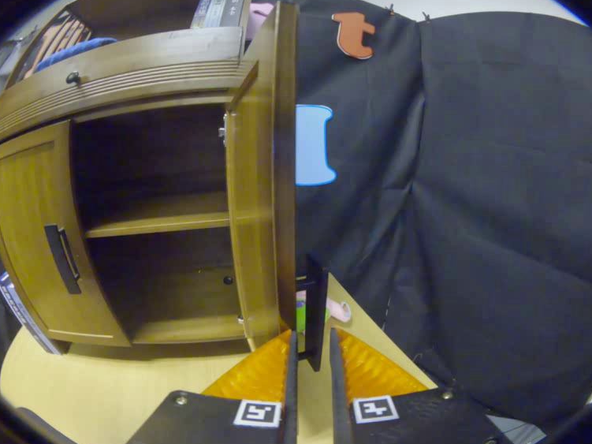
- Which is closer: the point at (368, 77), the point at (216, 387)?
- the point at (216, 387)
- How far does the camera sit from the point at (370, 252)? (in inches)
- roughly 22.7 inches
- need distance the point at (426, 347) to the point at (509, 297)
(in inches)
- roughly 11.2 inches
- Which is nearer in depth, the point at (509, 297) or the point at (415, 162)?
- the point at (509, 297)
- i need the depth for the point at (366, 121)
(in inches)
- roughly 21.2 inches
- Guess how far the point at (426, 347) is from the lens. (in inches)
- roughly 20.3 inches
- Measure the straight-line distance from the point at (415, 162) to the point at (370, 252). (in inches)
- roughly 10.7 inches
